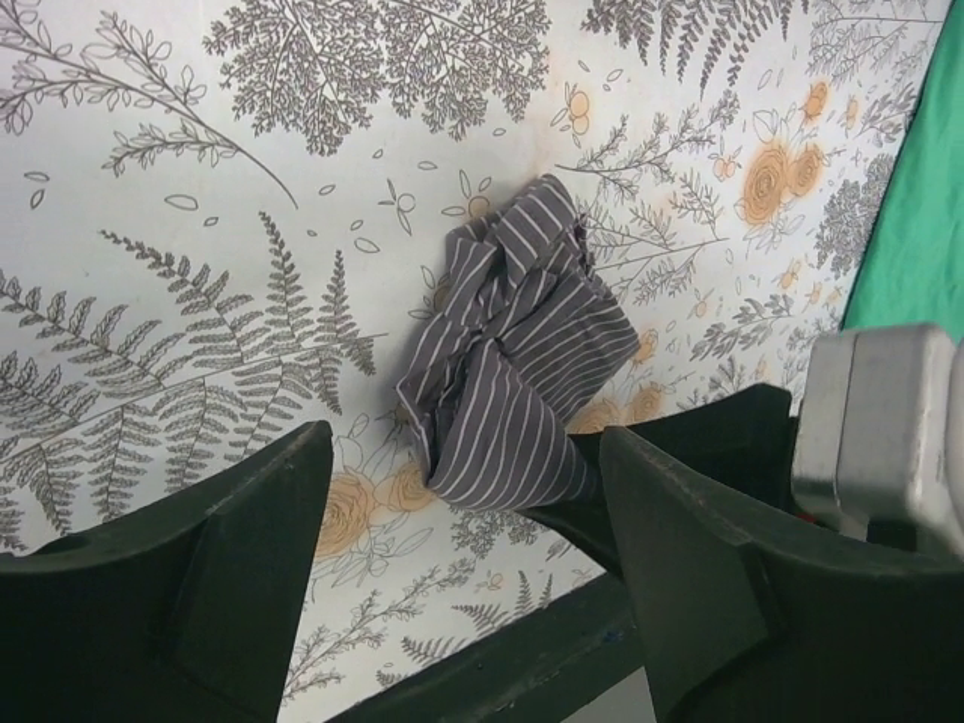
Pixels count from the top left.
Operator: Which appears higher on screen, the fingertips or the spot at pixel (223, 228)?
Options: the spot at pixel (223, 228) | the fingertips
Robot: the spot at pixel (223, 228)
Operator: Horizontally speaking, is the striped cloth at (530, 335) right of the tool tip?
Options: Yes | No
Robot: Yes
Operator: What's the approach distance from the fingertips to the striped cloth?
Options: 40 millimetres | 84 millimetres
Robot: 84 millimetres
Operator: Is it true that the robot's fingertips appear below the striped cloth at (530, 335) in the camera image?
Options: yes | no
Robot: yes
